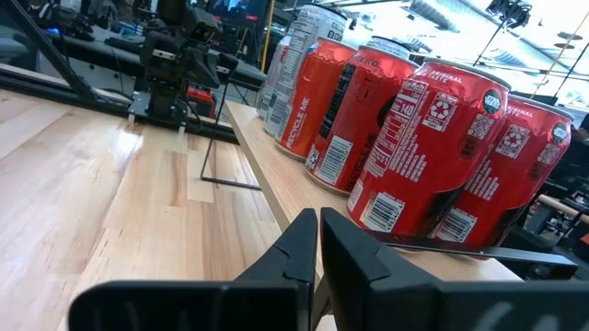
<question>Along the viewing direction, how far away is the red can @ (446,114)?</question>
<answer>17.3 cm</answer>
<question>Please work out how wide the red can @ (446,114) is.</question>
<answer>6.2 cm</answer>
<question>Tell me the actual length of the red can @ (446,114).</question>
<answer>11.4 cm</answer>
